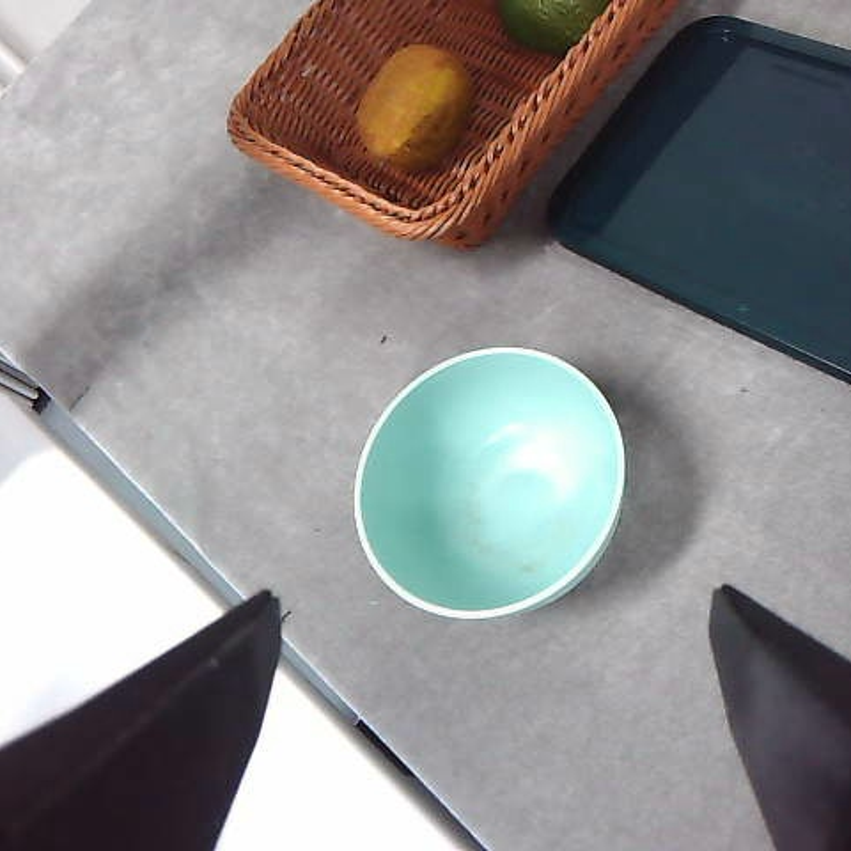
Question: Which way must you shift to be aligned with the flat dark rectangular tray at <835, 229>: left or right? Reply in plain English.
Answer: Measured against the claw, the flat dark rectangular tray at <835, 229> lies right.

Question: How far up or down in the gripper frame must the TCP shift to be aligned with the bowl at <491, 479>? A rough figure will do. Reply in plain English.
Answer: The TCP, moving up or down in the tool frame to center on the bowl at <491, 479>, needs to go 10 centimetres down.

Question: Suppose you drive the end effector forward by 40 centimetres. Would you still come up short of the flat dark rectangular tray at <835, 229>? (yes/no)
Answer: No

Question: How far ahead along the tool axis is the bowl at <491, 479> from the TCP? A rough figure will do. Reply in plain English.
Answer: In the gripper's forward direction, the gap from the tips to the bowl at <491, 479> measures 25 centimetres.

